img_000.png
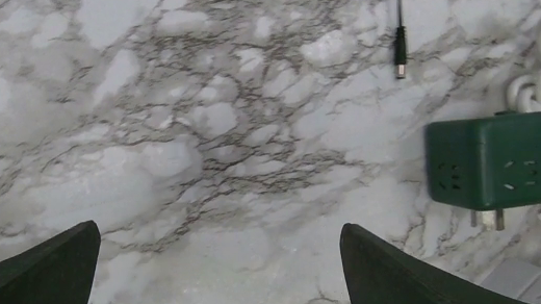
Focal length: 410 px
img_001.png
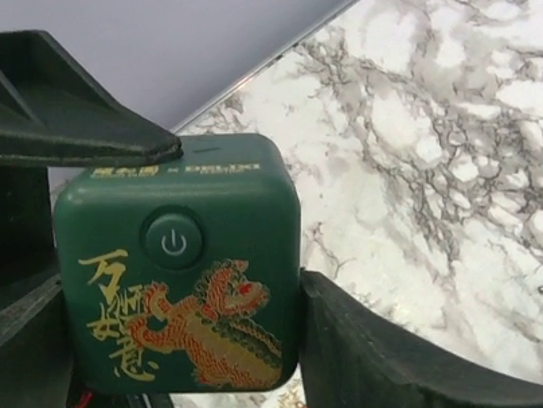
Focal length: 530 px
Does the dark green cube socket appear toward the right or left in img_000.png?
right
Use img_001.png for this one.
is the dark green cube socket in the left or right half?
left
